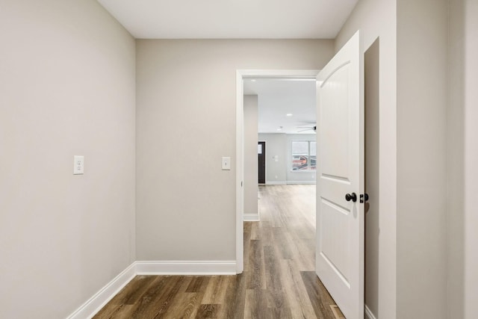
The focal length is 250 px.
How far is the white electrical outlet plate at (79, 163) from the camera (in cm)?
176.7
